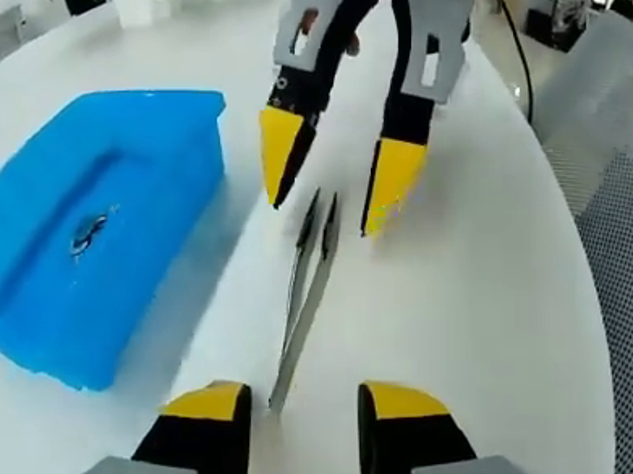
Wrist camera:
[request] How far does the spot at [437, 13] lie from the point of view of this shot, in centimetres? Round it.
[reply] 12 cm
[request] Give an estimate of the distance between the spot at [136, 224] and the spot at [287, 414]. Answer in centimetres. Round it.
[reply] 10 cm
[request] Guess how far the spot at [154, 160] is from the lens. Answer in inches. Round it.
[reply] 8 in
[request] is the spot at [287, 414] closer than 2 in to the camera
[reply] nope
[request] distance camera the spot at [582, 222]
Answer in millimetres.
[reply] 222 mm
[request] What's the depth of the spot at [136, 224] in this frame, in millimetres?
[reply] 127 mm
